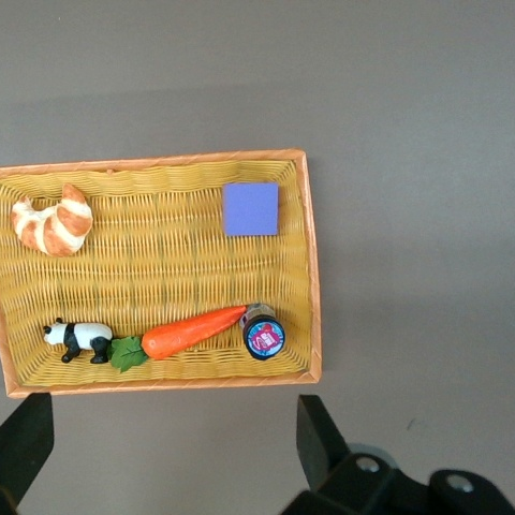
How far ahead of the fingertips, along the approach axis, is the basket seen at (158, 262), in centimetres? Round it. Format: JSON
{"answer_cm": 39}

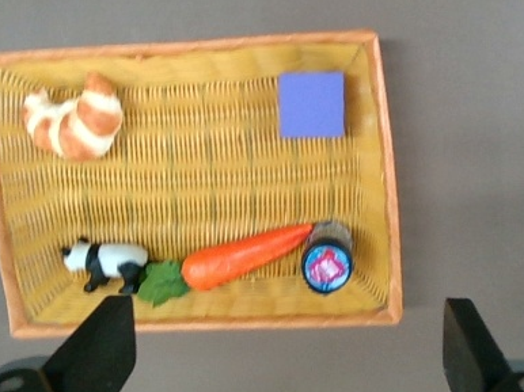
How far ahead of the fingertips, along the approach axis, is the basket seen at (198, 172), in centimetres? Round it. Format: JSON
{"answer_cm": 40}

